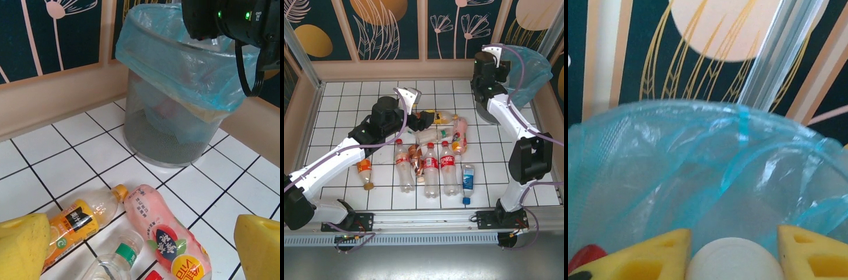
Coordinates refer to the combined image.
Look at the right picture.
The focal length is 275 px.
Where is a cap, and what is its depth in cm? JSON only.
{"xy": [734, 273], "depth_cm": 7.1}
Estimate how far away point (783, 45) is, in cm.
41.9
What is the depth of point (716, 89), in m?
0.438
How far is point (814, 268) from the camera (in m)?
0.067
